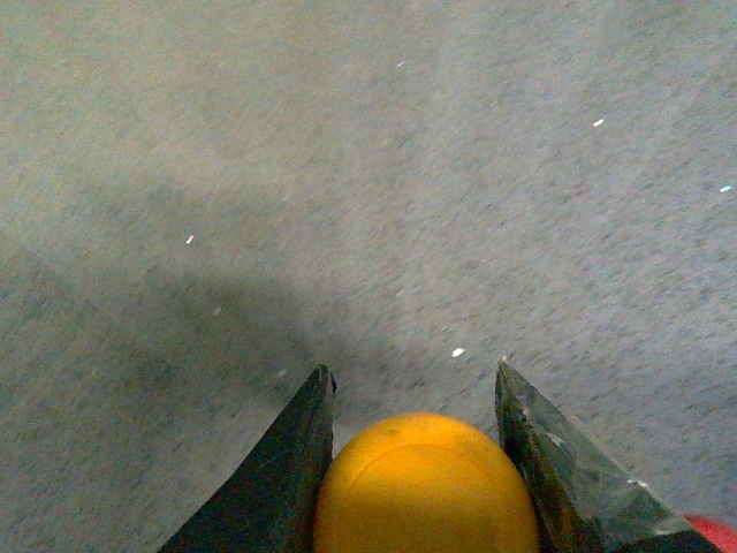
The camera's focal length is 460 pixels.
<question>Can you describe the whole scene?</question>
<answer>A plain grey surface with small pale flecks fills most of the view, with soft shadows across it. At the bottom, two dark gripper fingers sit on either side of a smooth, rounded orange object. Part of something red shows in the bottom right corner.</answer>
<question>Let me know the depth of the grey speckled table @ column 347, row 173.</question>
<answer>32.0 cm</answer>
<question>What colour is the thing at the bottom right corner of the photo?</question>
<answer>It is red.</answer>
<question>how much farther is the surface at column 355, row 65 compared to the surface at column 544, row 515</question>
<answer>31.3 cm</answer>
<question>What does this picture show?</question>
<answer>It shows a rounded orange object between two dark gripper fingers, above a grey speckled surface.</answer>
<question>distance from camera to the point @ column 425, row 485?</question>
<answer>7.0 cm</answer>
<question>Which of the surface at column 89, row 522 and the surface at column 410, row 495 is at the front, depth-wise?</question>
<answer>The surface at column 410, row 495</answer>
